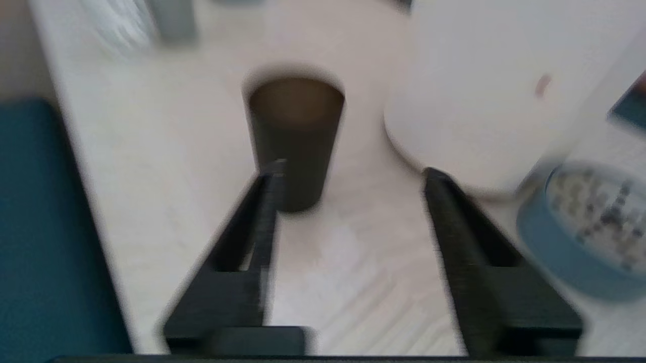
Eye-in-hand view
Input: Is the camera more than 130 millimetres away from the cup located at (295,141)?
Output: Yes
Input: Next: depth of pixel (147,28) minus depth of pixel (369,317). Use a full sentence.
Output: The difference in camera distance, pixel (147,28) minus pixel (369,317), is 217 millimetres.
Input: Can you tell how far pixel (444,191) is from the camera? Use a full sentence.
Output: Looking through the camera, pixel (444,191) is about 114 millimetres away.
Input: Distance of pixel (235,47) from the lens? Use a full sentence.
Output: By my estimate, pixel (235,47) is 588 millimetres from the camera.
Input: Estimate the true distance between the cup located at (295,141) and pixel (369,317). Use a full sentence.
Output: The vector from the cup located at (295,141) to pixel (369,317) has a length of 152 millimetres.
